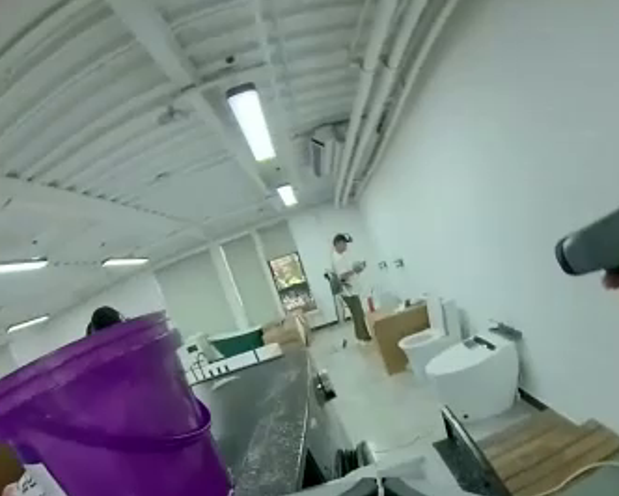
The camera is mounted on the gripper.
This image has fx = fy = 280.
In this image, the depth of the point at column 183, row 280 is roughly 5.12 m.
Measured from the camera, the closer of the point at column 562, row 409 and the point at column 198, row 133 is the point at column 562, row 409.
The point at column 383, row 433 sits 1.73 m from the camera.
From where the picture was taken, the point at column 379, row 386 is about 2.49 m away.
